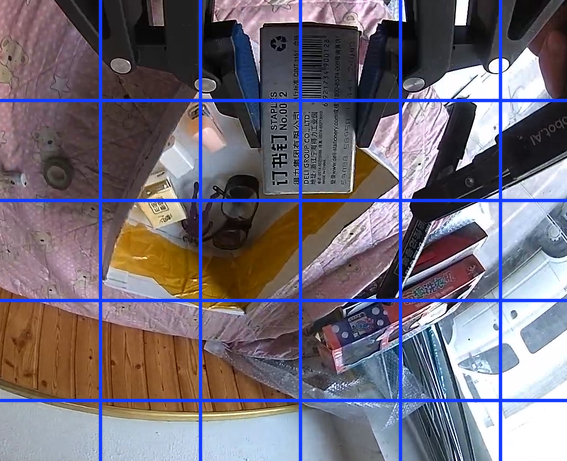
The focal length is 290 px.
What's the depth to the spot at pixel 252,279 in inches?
17.1
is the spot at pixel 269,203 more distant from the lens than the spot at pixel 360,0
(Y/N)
Y
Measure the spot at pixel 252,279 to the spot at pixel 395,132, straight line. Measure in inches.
11.9
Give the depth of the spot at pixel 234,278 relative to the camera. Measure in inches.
18.0
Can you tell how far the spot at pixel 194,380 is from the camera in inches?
26.0
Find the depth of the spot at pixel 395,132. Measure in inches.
14.8
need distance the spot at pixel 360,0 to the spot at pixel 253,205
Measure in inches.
11.6
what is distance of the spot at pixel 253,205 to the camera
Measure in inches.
15.9
